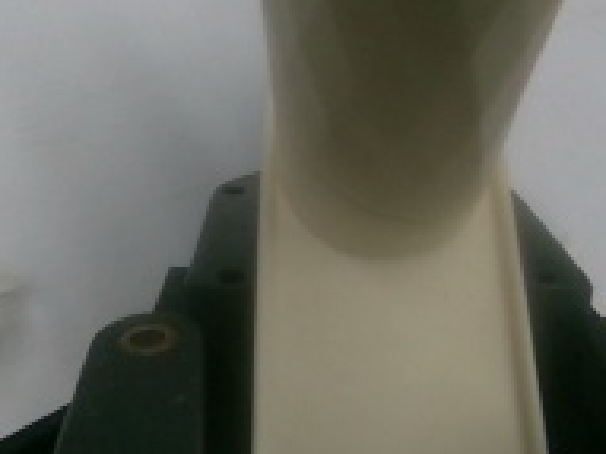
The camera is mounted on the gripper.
Camera distance of point (x=328, y=258) in cm? Digits only.
8.3
Work out whether point (x=322, y=414) or point (x=537, y=87) is the more distant one.
point (x=537, y=87)
Which one's nearer, point (x=572, y=125) or point (x=30, y=268)?
point (x=30, y=268)
Which of point (x=26, y=58) and point (x=601, y=239) is at the greater distance from the camera?
point (x=601, y=239)
Give me the direct distance from point (x=328, y=258) to point (x=30, y=268). In cm, please. Digits only.
7.8
From point (x=322, y=414), how far is point (x=601, y=239) in cm? Digits only.
14.1
